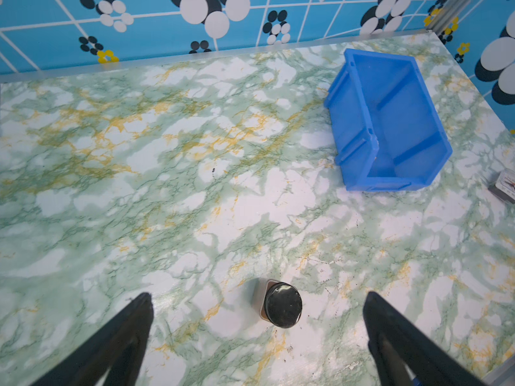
**Question:** is the black lid more right than the gripper fingers
**Answer:** yes

**Question:** Guess how far the black lid is from the lens. Tell me briefly.
**Answer:** 9.8 inches, roughly.

